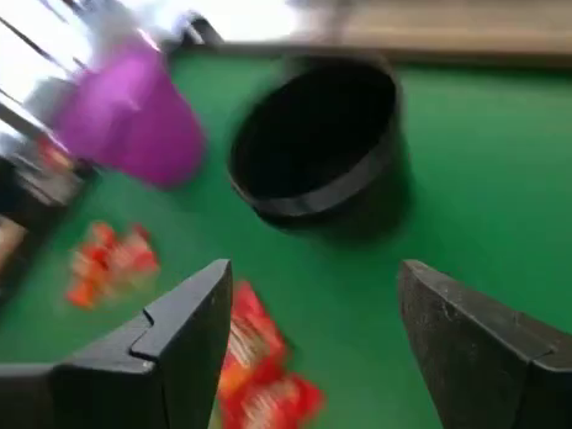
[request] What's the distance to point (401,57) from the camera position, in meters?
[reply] 0.436 m
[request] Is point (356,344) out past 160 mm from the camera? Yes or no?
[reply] yes
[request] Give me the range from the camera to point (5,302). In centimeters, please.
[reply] 58.1 cm
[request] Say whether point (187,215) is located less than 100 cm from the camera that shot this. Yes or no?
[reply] yes
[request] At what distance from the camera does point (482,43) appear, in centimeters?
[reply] 38.0 cm
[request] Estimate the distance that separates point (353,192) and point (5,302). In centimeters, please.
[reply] 57.3 cm
